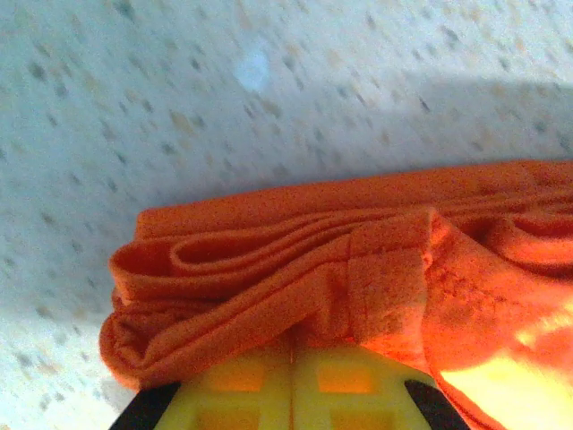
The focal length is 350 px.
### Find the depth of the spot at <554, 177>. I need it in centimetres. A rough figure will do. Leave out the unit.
10

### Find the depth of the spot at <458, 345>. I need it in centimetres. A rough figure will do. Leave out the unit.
8

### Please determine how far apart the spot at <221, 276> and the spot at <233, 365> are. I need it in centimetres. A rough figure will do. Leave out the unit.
2

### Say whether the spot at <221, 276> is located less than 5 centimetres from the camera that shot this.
No.

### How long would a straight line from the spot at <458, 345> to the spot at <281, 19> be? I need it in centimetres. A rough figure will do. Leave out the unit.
8

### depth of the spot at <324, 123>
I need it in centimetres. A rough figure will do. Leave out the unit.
8

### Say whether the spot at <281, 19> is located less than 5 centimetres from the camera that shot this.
No.

